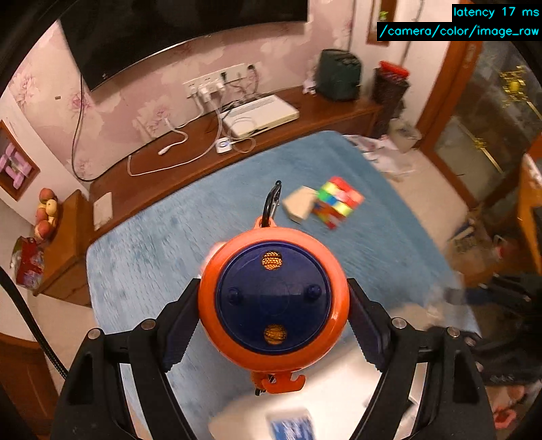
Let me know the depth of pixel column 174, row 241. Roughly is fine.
Roughly 34 centimeters.
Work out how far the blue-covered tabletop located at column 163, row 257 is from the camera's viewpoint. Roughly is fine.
Estimated at 33 centimeters.
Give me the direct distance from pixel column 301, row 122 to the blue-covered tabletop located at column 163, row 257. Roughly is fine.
~86 centimeters
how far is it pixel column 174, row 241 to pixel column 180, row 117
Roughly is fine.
86 centimeters or so.
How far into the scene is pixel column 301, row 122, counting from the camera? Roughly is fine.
Somewhere near 90 centimeters.
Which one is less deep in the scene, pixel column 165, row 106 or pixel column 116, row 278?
Pixel column 116, row 278, by the look of it.
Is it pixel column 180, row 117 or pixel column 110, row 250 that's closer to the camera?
Pixel column 110, row 250 is nearer.
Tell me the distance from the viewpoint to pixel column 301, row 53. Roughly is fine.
Pixel column 301, row 53 sits about 88 centimeters away.
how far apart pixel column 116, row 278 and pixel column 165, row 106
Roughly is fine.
87 centimeters or so.
